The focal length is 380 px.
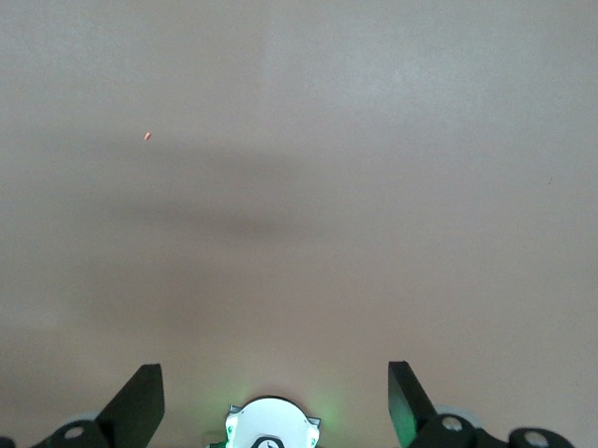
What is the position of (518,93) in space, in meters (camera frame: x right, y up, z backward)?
(0.329, 0.196, -0.569)

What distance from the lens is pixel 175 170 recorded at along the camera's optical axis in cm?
64.1

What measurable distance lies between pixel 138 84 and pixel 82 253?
32.4cm

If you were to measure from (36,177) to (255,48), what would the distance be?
440mm

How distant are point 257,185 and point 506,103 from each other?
0.405m

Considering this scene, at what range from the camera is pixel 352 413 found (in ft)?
2.504

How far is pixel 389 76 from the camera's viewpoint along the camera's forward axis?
575 millimetres

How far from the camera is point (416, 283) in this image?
26.40 inches

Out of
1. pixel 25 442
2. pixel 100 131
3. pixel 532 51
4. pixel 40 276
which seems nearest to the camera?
pixel 532 51

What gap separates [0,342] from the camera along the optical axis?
0.772 meters

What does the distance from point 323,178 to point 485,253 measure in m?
0.305

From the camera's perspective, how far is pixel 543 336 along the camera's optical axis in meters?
0.683

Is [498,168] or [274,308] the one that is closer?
[498,168]

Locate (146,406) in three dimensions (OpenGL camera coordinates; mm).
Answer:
(-54, -64, -133)

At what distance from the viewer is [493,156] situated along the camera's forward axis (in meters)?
0.599

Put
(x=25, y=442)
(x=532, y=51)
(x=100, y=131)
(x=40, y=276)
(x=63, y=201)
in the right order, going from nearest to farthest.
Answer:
1. (x=532, y=51)
2. (x=100, y=131)
3. (x=63, y=201)
4. (x=40, y=276)
5. (x=25, y=442)

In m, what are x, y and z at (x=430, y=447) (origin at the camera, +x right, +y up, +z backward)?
(0.033, -0.056, -0.093)

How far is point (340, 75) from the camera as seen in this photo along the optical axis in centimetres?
58.0

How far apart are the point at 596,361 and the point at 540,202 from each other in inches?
13.24

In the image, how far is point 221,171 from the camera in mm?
636

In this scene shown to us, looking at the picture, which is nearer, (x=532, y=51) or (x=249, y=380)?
(x=532, y=51)

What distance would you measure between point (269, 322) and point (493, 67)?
56.0cm

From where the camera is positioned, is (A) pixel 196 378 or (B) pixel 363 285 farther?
(A) pixel 196 378
